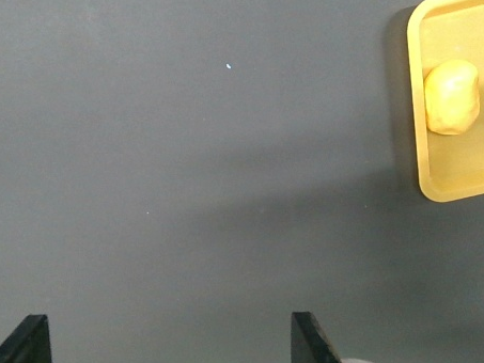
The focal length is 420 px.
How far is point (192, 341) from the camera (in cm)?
63.5
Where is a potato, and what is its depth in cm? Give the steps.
Location: (453, 96)
Edge pixels: (449, 60), (455, 135)
Size in the image = sqrt((455 - 449)^2 + (135 - 60)^2) = 75 px
Physical size ≈ 9.2 cm
Depth = focal length * physical size / size in the image = 420 * 9.2 / 75 = 51.5 cm
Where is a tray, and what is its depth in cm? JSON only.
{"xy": [473, 173], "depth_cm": 56.5}
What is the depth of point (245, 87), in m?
0.530
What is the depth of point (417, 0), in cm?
50.4
